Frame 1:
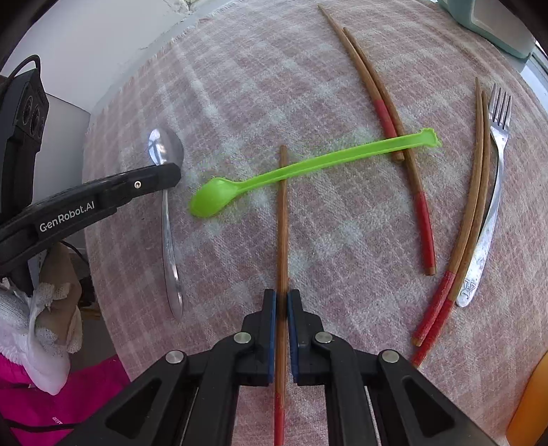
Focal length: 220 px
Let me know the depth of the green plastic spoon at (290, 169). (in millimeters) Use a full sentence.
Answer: Seen from the camera, the green plastic spoon at (290, 169) lies at a depth of 131 millimeters.
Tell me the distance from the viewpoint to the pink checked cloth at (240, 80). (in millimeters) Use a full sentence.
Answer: From the lens, the pink checked cloth at (240, 80) is about 163 millimeters away.
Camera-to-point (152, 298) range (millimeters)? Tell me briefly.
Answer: In camera coordinates, point (152, 298) has a depth of 162 millimeters.
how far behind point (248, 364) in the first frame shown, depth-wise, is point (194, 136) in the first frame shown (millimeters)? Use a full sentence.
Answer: Point (194, 136) in the first frame shown is more remote from the camera than point (248, 364) in the first frame shown by 102 millimeters.
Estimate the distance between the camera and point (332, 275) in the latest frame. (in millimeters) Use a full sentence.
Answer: The scene depth at point (332, 275) in the latest frame is 119 millimeters.
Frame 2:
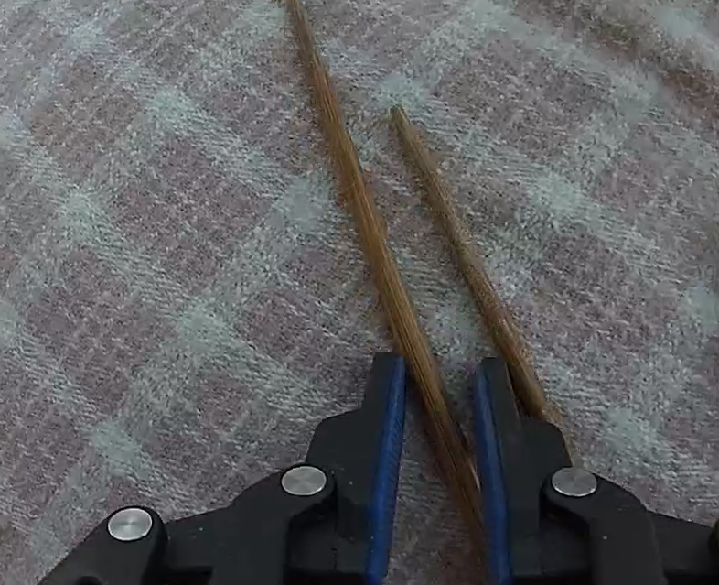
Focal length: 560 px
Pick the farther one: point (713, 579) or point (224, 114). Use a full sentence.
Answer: When point (713, 579) and point (224, 114) are compared by camera distance, the farther is point (224, 114).
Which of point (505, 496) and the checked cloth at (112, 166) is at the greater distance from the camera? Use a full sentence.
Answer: Between point (505, 496) and the checked cloth at (112, 166), the greater distance from the camera belongs to the checked cloth at (112, 166).
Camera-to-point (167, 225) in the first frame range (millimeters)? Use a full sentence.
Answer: Seen from the camera, point (167, 225) in the first frame lies at a depth of 164 millimeters.
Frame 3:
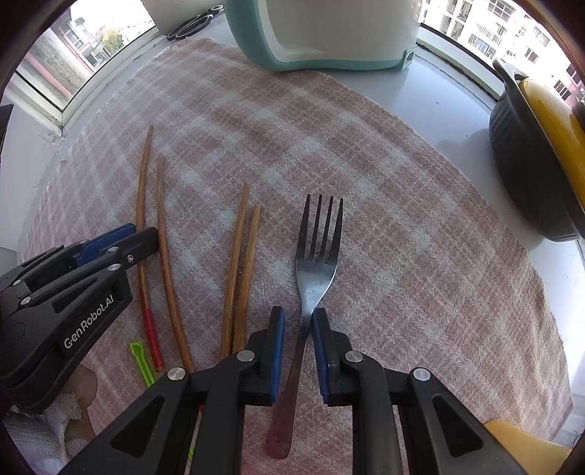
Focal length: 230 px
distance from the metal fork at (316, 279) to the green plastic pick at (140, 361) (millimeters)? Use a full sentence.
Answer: The distance from the metal fork at (316, 279) to the green plastic pick at (140, 361) is 147 millimeters.
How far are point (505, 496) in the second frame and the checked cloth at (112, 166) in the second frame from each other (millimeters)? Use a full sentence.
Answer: The segment joining point (505, 496) in the second frame and the checked cloth at (112, 166) in the second frame has a length of 131 millimeters.
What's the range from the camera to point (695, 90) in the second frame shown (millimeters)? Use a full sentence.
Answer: The camera sees point (695, 90) in the second frame shown at a depth of 136 millimeters.
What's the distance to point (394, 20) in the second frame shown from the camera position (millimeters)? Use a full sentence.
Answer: Along the camera's viewing axis, point (394, 20) in the second frame shown is 148 millimeters out.
